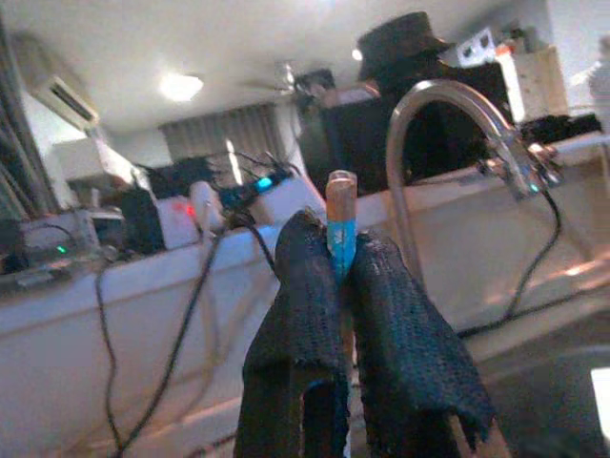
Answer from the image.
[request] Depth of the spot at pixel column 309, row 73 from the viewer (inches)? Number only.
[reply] 28.2
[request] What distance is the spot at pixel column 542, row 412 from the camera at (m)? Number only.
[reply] 0.470
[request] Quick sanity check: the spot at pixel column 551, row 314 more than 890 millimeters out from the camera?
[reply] No
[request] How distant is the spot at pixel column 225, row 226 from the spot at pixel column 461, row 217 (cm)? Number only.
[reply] 32.5
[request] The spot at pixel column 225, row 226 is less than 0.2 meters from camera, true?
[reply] No
